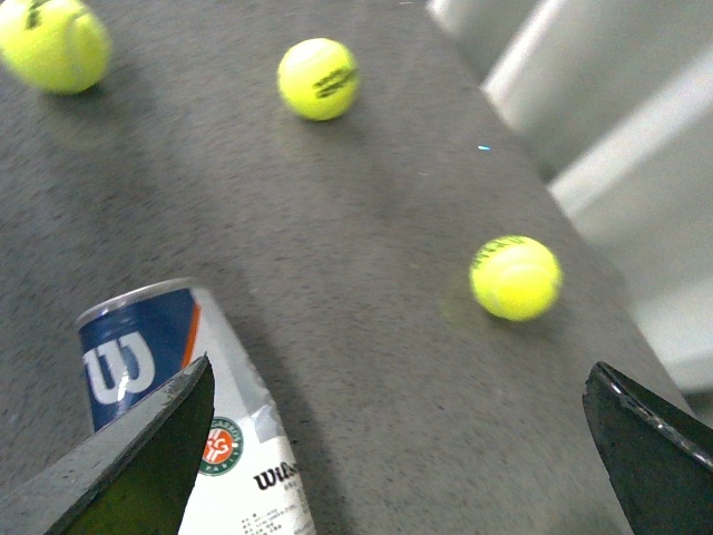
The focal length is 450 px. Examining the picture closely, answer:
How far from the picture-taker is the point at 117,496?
0.066 metres

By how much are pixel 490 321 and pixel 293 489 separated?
8.70 inches

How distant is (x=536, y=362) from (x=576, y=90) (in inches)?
11.06

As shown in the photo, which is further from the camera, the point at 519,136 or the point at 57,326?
the point at 519,136

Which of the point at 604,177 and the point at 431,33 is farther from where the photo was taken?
the point at 431,33

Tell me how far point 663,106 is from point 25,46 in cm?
47.5

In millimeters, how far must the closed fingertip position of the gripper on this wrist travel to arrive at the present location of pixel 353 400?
230

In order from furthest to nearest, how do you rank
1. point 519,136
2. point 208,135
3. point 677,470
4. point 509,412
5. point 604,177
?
point 519,136
point 604,177
point 208,135
point 509,412
point 677,470

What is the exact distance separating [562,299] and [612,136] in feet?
0.516

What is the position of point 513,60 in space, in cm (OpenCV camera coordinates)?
(16.3, -22.2, 46.0)

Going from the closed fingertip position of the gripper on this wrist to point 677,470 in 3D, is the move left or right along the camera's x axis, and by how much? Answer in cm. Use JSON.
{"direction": "right", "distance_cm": 4.7}

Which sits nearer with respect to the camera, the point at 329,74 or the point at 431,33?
the point at 329,74

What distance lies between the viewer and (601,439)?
0.095 m

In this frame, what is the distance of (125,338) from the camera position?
0.229 metres

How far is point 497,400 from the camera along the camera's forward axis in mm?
352

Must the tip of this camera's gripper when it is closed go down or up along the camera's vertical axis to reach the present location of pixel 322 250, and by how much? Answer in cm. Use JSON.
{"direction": "up", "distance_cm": 4.1}

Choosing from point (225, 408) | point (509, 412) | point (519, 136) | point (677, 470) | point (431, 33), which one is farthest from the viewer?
point (431, 33)

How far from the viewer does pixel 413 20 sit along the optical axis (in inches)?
21.36

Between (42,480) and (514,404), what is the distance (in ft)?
1.137

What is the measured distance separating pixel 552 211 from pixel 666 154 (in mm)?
122

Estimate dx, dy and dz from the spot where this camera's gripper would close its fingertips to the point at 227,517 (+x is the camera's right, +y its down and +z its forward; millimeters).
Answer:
(-71, 97, 115)

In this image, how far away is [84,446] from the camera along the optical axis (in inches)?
2.77

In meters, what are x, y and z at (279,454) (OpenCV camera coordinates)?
(-0.043, 0.099, 0.242)

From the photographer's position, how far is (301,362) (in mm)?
321

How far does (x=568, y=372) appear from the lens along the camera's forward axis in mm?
383

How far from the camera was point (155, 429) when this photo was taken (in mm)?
75

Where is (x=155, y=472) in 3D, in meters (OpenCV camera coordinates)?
(-0.035, 0.034, 0.076)
